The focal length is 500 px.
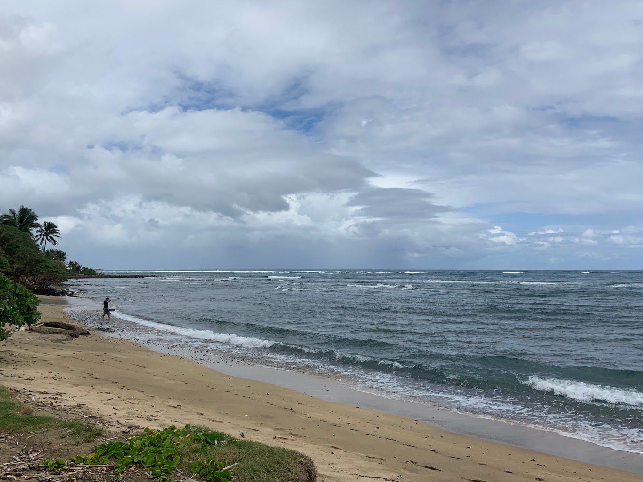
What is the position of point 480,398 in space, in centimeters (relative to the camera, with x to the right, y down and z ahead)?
(377, 375, 1208)

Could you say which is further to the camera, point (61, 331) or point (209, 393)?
point (61, 331)

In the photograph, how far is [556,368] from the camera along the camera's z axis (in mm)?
14895

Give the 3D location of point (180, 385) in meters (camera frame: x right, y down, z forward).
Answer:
(-3.12, 3.19, 11.11)

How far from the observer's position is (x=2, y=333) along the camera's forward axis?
9660 mm

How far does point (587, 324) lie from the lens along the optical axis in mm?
24940

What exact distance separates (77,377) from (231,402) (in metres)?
3.42

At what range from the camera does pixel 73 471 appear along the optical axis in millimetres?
3964

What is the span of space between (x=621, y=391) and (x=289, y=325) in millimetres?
15656

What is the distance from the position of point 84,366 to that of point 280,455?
9.32 meters

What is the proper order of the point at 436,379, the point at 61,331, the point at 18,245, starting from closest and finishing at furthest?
the point at 436,379
the point at 61,331
the point at 18,245

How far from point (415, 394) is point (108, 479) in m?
9.60

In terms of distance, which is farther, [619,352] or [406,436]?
[619,352]

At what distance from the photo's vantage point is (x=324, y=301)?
39551mm

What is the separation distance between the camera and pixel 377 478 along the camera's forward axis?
5734 millimetres

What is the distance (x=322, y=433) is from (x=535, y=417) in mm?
5078

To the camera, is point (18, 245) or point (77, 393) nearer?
point (77, 393)

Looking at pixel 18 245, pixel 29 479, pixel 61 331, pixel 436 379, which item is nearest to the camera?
pixel 29 479

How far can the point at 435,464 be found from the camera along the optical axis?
6907mm

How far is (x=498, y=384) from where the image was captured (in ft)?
43.2

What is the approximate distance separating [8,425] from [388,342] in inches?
614

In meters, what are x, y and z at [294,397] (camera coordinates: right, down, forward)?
(-0.61, 3.45, 11.16)

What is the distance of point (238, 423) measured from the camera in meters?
8.08
